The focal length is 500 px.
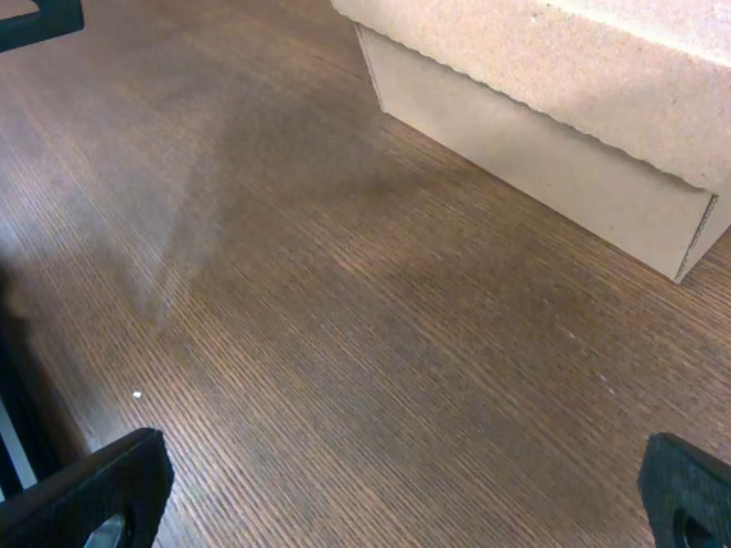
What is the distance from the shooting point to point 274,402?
0.723ft

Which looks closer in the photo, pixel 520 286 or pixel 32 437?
pixel 520 286

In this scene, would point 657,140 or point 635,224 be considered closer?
point 657,140

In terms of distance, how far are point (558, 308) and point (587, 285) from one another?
0.054ft

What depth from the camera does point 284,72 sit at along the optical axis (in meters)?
0.357

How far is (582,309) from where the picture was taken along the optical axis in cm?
20.0

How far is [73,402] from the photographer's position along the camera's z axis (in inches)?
9.96

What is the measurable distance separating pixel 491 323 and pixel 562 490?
0.231 feet

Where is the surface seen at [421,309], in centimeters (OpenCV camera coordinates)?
(2.6, 1.6, 22.3)

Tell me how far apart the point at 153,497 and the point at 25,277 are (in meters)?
0.280

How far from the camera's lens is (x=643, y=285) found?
0.648 ft

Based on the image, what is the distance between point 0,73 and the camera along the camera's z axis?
0.485 meters

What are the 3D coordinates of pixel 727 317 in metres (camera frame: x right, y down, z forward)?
(0.141, 0.017, 0.181)

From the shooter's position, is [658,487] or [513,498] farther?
[513,498]

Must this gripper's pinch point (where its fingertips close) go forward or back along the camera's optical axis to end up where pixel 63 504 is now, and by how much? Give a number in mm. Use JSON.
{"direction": "back", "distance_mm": 24}

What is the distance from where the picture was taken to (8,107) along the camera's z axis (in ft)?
1.457

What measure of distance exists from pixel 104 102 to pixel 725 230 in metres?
0.429

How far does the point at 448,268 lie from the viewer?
230 mm

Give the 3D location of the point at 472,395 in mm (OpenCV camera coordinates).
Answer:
(43, 49, 195)

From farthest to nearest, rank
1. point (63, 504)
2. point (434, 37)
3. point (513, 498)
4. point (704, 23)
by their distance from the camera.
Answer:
point (434, 37), point (513, 498), point (704, 23), point (63, 504)

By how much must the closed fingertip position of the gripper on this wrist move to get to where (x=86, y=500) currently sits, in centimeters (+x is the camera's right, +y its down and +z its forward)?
(-4.8, -0.2, -2.0)

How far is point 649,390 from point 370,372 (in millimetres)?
110

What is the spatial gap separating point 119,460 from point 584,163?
0.595 ft

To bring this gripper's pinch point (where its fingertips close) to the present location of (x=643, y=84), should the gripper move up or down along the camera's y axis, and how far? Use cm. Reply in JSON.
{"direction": "up", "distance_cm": 9.0}

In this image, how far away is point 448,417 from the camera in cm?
19.4

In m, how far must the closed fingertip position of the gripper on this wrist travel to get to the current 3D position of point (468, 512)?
0.099

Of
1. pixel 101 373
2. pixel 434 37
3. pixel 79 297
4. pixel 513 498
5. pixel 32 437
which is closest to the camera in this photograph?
pixel 513 498
